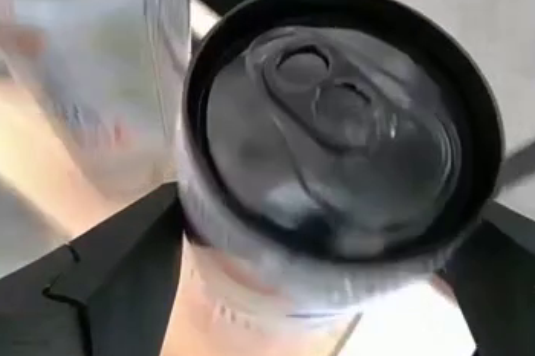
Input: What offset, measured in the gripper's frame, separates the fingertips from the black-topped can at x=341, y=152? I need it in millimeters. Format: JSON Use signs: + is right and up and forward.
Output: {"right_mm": 2, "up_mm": 21, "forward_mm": -19}
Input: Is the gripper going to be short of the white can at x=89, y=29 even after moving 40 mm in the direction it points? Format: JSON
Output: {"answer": false}
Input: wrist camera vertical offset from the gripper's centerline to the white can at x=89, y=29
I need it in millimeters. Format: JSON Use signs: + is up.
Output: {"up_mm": 35}
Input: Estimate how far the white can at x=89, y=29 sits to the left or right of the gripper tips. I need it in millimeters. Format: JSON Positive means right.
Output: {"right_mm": -51}
